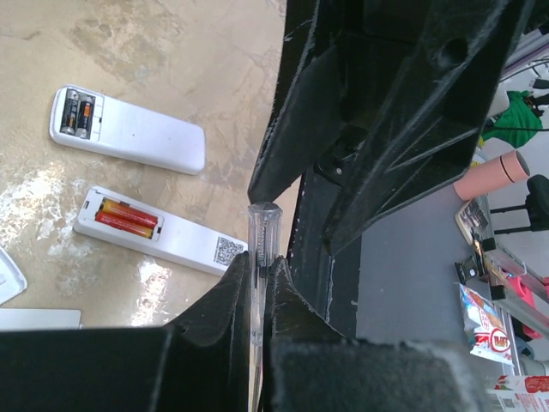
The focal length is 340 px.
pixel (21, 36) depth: 28 cm
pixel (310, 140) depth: 16 cm
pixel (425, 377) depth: 3 cm
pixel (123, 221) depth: 26 cm
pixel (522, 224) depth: 214 cm
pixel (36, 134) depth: 27 cm
